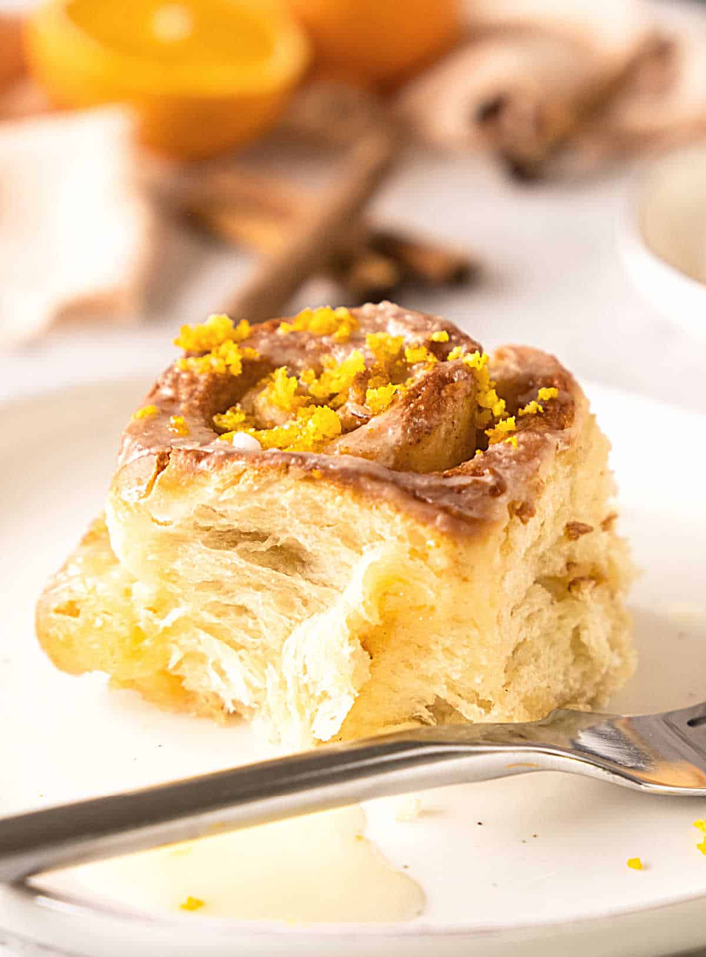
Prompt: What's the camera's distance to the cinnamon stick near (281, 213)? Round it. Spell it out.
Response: forty-five centimetres

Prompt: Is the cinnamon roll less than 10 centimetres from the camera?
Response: no

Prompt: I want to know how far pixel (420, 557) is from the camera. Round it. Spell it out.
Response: twenty-three centimetres

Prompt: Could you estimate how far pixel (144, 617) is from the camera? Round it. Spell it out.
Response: twenty-six centimetres

